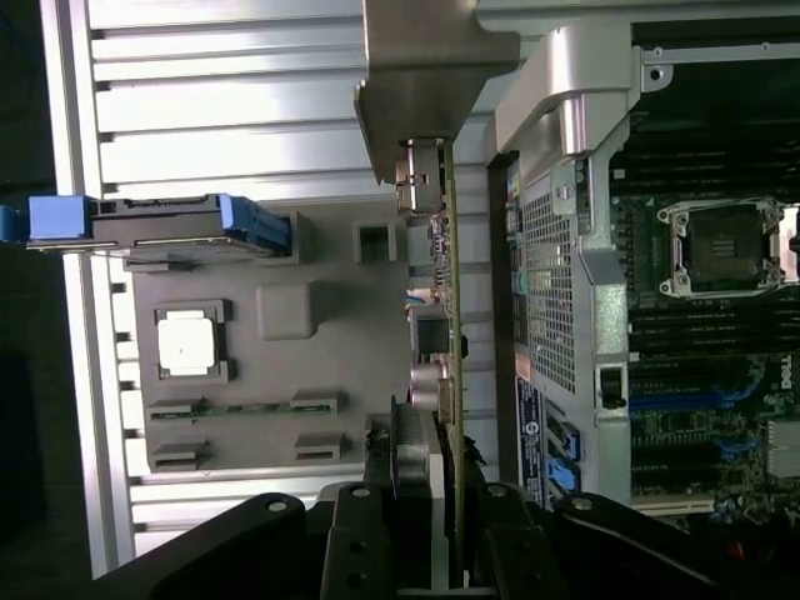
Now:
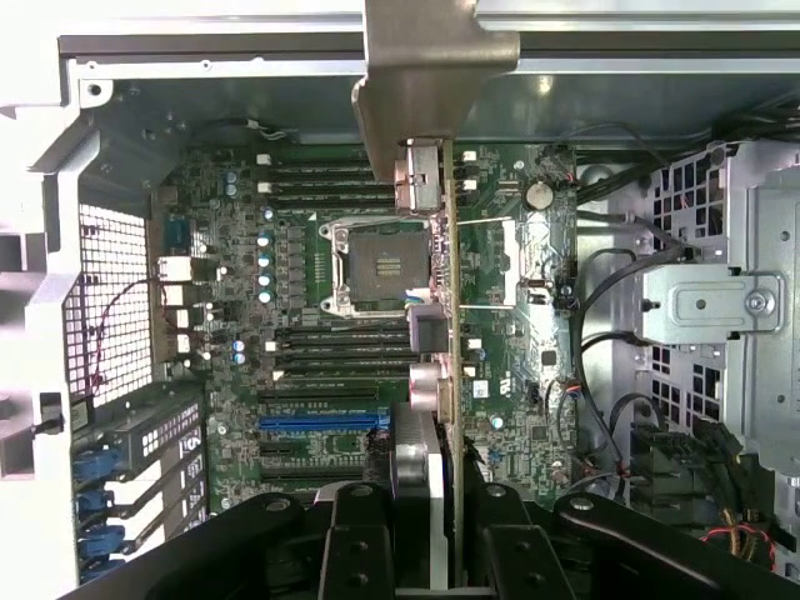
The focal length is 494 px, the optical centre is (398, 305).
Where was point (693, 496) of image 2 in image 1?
out of view
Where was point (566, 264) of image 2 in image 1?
out of view
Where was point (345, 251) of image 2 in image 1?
[683, 235]
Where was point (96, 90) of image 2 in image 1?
[655, 75]
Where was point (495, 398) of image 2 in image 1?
out of view
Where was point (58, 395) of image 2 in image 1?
[617, 371]
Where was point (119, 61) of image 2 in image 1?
[682, 46]
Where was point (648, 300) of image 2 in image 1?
out of view
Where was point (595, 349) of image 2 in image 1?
out of view
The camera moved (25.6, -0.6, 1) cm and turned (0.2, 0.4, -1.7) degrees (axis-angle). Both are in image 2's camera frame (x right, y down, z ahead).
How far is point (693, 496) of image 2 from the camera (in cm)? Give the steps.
In image 1: out of view, so can't triangulate
Estimated depth ≈ 30.7 cm
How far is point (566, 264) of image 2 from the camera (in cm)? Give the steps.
In image 1: out of view, so can't triangulate
Estimated depth ≈ 37.1 cm
